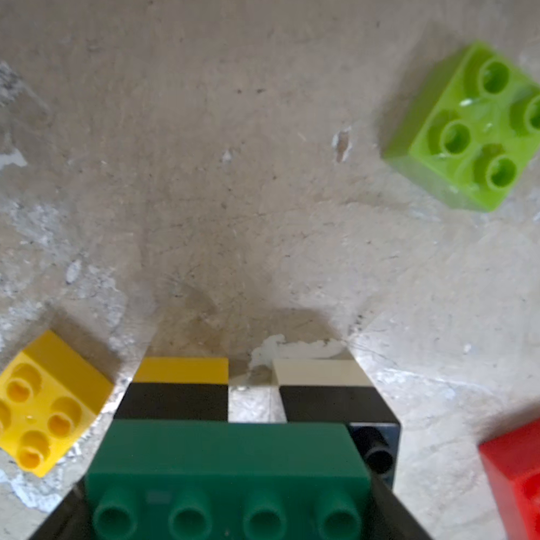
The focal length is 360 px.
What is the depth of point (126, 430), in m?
0.093
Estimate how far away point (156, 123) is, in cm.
11.8
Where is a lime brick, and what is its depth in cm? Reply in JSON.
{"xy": [480, 119], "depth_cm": 10.1}
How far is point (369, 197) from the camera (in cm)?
12.4
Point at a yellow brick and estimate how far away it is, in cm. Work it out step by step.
Location: (44, 400)
Edges: (3, 372), (78, 437)
Size in pixels = sqrt((78 - 3)^2 + (437 - 372)^2) = 99 px
Actual size: about 3.1 cm
Distance from the camera = focal length * actual size / size in pixels = 360 * 3.1 / 99 = 11.3 cm
